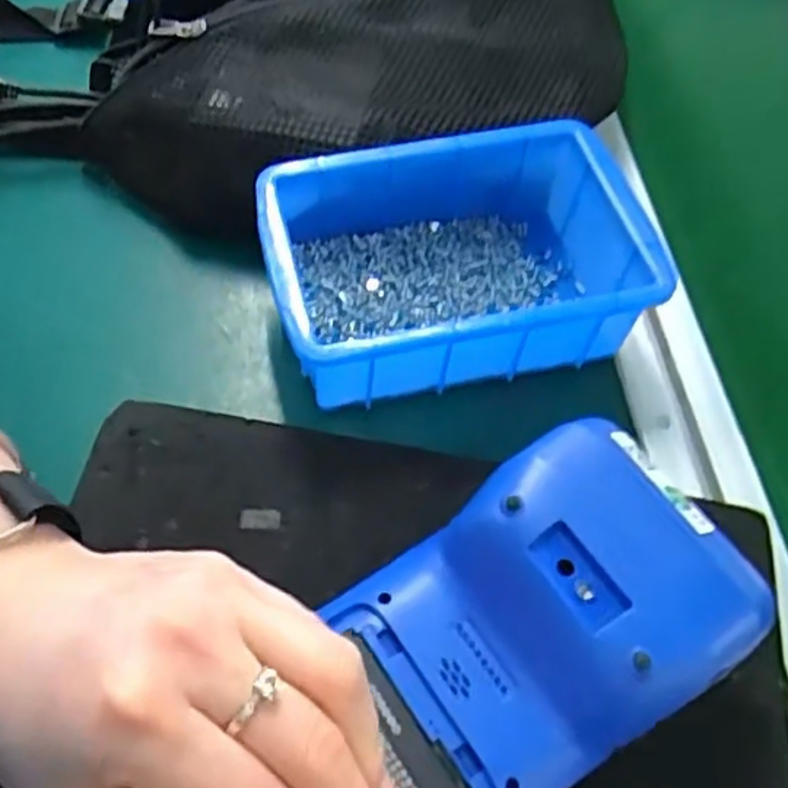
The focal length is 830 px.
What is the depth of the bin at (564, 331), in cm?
34.3
